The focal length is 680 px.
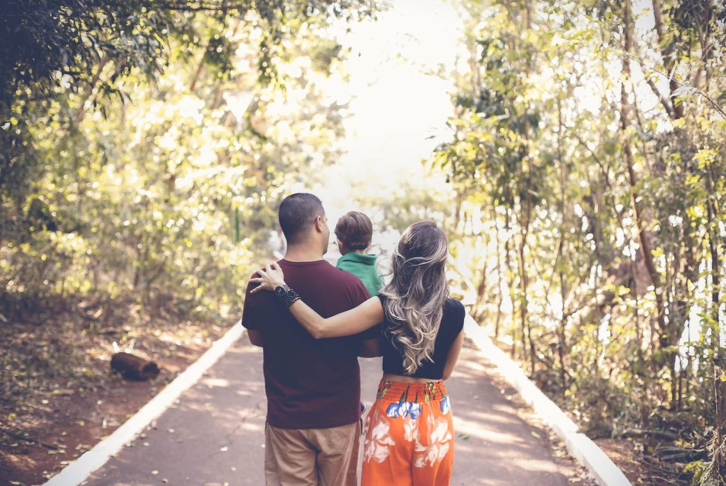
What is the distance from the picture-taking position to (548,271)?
1117cm

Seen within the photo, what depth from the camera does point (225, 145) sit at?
42.0 feet

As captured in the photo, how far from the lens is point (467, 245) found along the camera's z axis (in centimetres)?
1374

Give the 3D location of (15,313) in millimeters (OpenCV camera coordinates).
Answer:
(-5214, 1053, 10250)

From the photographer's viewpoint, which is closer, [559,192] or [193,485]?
[193,485]

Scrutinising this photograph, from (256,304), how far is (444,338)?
3.02 ft

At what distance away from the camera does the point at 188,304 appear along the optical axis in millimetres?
13945

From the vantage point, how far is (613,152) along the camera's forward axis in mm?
7590

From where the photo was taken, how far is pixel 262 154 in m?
17.5

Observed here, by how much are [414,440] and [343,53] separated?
1063 cm

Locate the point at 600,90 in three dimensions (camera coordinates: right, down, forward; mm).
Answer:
(2611, -1678, 7512)

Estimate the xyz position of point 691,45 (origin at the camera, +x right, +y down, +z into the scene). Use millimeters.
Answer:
(2856, -1721, 5941)

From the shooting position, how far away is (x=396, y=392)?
10.9ft

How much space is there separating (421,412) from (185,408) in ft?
17.6

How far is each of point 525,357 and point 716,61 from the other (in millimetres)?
5416

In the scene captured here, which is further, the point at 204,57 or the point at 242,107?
the point at 242,107

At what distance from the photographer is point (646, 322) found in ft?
25.5

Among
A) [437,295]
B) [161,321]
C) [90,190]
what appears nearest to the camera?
[437,295]

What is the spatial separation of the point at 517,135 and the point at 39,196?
6.53 meters

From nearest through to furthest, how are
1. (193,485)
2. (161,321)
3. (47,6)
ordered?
1. (47,6)
2. (193,485)
3. (161,321)

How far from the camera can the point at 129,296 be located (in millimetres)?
13711

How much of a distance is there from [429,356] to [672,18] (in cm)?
452

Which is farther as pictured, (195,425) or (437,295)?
(195,425)
